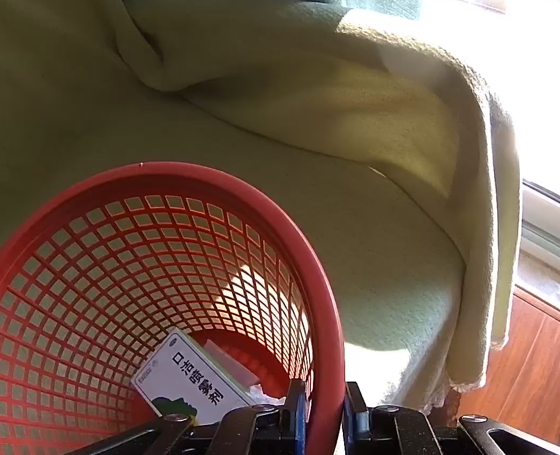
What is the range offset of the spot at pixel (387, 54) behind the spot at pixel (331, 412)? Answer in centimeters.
Approximately 22.1 cm
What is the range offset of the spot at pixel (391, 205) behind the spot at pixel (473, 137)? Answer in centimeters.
Approximately 9.0 cm
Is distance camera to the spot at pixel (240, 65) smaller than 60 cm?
Yep
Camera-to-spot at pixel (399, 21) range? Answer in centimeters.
Approximately 31.8 cm
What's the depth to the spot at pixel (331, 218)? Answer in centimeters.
Approximately 39.4 cm
